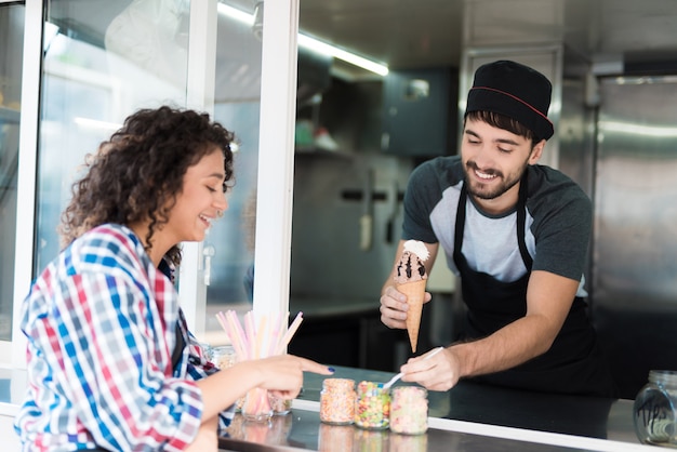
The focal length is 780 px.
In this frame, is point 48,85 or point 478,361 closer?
point 478,361

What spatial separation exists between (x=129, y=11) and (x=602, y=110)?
9.23 ft

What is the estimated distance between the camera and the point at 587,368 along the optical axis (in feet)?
8.30

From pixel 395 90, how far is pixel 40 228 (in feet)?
10.1

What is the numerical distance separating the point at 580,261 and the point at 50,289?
1435 millimetres

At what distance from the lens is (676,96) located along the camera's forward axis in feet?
13.4

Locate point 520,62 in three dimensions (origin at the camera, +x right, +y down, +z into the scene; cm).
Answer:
(96, -86, 409)

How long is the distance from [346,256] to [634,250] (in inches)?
85.3

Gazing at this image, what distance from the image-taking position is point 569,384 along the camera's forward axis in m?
2.46

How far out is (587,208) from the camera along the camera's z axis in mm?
2270

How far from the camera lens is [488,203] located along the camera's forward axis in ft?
7.91

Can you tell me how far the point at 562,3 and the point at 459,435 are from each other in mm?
2286

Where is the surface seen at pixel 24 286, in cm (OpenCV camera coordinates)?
(-100, 19, 247)

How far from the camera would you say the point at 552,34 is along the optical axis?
3.91 m

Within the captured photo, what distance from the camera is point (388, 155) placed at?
534 cm

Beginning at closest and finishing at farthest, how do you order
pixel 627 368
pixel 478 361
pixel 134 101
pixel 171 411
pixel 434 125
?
pixel 171 411
pixel 478 361
pixel 134 101
pixel 627 368
pixel 434 125

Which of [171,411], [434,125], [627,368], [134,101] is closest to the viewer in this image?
[171,411]

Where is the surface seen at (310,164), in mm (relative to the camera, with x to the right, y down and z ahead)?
(-200, -443, 5621)

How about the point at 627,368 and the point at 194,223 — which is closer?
the point at 194,223

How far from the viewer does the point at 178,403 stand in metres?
1.26

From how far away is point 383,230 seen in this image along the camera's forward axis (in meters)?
5.55

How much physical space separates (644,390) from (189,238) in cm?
101
